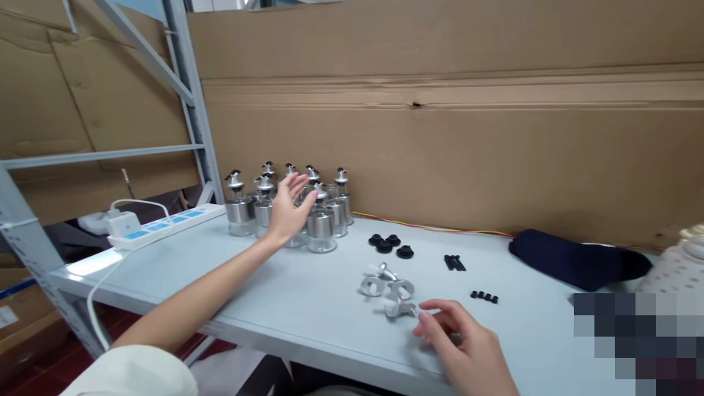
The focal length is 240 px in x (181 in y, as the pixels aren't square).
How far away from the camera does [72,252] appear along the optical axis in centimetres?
147.3

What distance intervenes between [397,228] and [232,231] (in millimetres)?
379

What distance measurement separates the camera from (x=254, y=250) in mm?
337

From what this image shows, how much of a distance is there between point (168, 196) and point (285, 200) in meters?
1.157

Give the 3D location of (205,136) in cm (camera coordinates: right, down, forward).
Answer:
(-38.8, -21.8, 62.0)

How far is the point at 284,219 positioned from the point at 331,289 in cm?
16.0

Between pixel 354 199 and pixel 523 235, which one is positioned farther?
pixel 354 199

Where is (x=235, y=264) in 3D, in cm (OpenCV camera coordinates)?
(-15.2, 11.4, 31.7)

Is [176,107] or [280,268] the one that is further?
[176,107]

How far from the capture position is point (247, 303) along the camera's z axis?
13.83 inches

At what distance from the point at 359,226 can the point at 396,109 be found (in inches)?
14.12

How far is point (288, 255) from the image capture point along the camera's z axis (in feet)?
1.534

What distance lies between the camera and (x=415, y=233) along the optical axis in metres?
0.550

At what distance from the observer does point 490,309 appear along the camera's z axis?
0.353m

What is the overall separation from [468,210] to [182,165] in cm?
75.5

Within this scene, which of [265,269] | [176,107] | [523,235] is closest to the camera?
[265,269]

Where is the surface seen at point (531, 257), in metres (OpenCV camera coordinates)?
(0.327, 0.141, 0.449)

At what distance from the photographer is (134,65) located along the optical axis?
18.64 inches

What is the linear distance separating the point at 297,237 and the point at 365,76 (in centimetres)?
48.1

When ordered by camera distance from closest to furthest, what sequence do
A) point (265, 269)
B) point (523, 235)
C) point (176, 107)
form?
point (265, 269)
point (523, 235)
point (176, 107)

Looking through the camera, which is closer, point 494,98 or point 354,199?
point 494,98

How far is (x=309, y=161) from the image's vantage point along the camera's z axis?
2.136ft

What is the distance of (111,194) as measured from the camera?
1.680 ft
